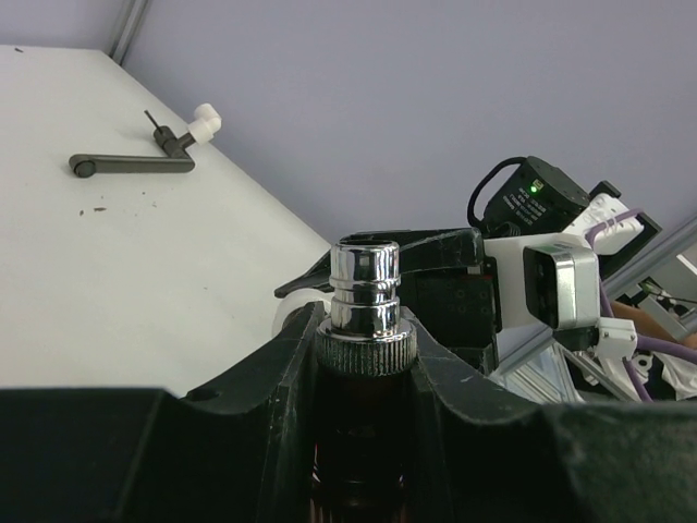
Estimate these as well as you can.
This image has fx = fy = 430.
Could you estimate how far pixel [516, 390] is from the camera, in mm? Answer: 899 mm
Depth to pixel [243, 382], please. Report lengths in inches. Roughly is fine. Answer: 3 in
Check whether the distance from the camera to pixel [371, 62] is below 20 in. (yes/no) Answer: No
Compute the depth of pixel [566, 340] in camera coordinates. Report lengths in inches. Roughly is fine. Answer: 9 in
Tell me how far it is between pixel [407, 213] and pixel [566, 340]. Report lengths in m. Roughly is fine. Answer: 0.62 m
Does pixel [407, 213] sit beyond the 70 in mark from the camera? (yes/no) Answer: No
